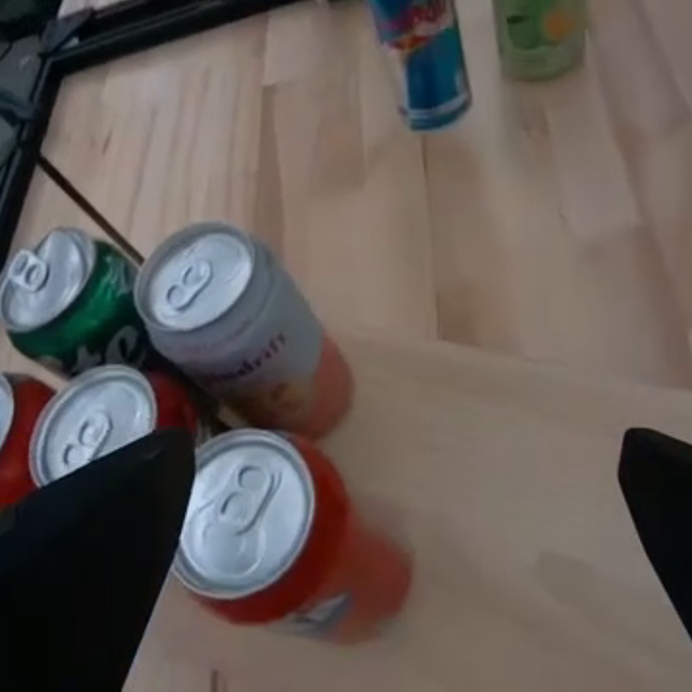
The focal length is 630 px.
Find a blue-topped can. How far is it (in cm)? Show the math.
Location: (423, 72)
Edges: (391, 66), (461, 52)
Apparent size = √((461 − 391)² + (66 − 52)²) = 71 px
Actual size ≈ 4.8 cm
Distance from the camera = focal length × actual size / apparent size = 630 × 4.8 / 71 = 42.6 cm
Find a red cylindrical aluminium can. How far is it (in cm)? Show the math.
Location: (118, 403)
Edges: (31, 437), (187, 393)
Apparent size = √((187 − 31)² + (437 − 393)²) = 162 px
Actual size ≈ 6.2 cm
Distance from the camera = focal length × actual size / apparent size = 630 × 6.2 / 162 = 24.1 cm
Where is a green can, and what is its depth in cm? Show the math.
Location: (538, 62)
Edges: (498, 38), (583, 38)
Apparent size = 583 − 498 = 85 px
Actual size ≈ 6.1 cm
Distance from the camera = focal length × actual size / apparent size = 630 × 6.1 / 85 = 45.2 cm
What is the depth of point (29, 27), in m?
2.743
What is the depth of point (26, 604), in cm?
6.1
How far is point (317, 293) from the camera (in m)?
0.450
